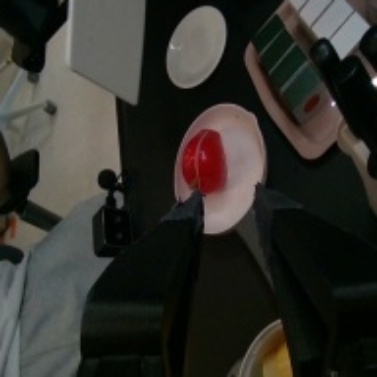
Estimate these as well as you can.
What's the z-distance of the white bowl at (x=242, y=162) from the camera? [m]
0.363 m

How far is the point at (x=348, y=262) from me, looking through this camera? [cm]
7.9 cm

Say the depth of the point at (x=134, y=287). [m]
0.079 m

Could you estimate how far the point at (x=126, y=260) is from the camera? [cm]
9.0 cm

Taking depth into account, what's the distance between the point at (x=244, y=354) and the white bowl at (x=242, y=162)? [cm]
15.8 cm

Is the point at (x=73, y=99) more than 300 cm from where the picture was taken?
no

